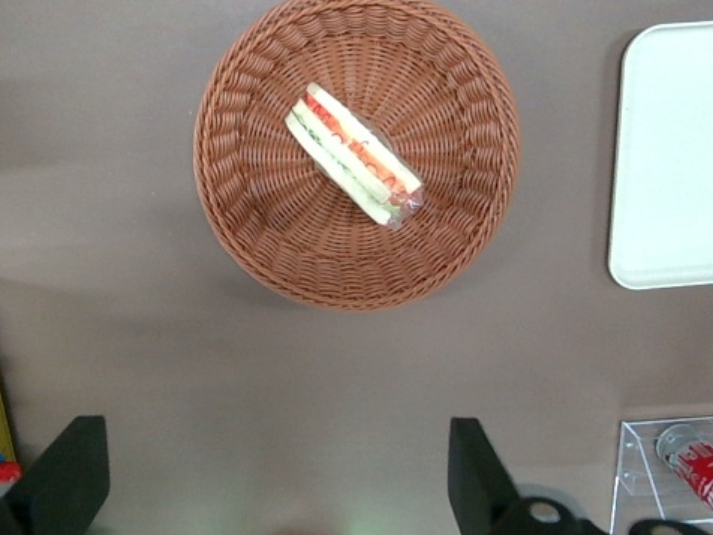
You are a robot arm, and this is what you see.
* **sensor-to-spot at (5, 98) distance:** 52.9 cm
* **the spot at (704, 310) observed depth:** 65.7 cm
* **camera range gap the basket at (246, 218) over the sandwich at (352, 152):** 7.5 cm
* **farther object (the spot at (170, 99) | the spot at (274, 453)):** the spot at (274, 453)
